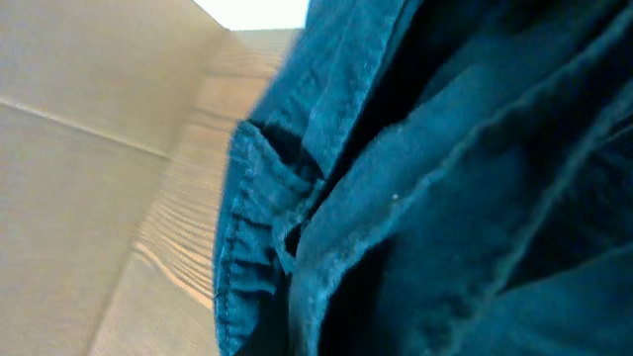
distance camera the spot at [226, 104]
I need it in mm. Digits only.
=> 428
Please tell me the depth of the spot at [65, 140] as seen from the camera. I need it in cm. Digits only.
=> 37.2
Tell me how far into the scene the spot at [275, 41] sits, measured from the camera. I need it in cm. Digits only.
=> 41.4
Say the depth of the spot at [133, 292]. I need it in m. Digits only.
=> 0.421
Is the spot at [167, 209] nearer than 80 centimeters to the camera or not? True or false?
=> True.
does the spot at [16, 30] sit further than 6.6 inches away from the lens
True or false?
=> True.
